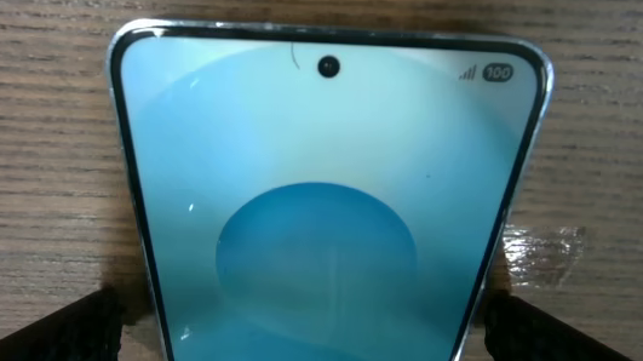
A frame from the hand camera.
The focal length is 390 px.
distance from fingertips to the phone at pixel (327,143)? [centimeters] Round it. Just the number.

5

